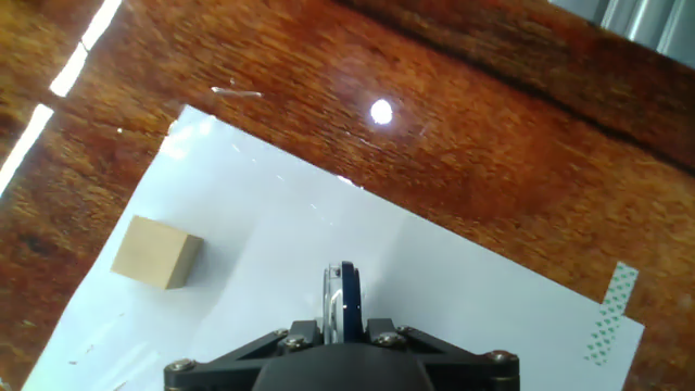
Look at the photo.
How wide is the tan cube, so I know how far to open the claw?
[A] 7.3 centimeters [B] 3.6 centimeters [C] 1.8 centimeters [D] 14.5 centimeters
[B]
